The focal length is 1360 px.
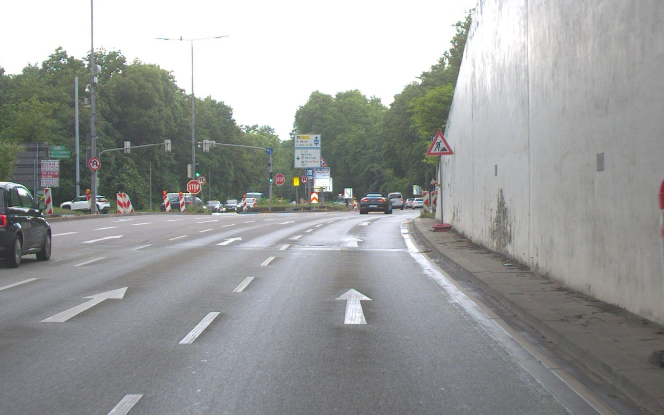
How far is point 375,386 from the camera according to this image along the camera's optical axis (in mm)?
9930

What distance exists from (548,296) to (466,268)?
22.2 feet

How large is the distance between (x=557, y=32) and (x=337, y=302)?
5.76 meters

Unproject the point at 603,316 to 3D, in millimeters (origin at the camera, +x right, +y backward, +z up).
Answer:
(2810, -14024, -1122)

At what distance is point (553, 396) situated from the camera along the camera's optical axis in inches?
378

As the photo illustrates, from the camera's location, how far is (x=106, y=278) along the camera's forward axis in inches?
768

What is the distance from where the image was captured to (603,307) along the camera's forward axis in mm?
15033

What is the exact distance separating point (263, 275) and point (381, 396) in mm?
11487

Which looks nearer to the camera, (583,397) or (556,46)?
(583,397)

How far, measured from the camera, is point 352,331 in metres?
13.5

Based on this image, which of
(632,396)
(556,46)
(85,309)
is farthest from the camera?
(556,46)

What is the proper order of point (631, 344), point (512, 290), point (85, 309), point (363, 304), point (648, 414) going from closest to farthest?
point (648, 414) < point (631, 344) < point (85, 309) < point (363, 304) < point (512, 290)

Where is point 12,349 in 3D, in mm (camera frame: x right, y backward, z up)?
(-2722, -11574, -1198)

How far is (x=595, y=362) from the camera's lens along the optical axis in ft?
36.2

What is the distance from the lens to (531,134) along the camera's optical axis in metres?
22.5

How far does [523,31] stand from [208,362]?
1401 cm

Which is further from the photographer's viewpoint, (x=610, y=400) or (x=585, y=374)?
(x=585, y=374)

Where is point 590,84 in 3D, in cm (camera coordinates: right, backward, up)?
(325, -1698, 154)

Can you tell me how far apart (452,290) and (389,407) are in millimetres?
9942

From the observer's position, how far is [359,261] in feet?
83.4

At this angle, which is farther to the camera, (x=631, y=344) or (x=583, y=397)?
(x=631, y=344)

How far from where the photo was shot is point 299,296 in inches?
682

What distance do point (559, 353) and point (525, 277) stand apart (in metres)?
7.58
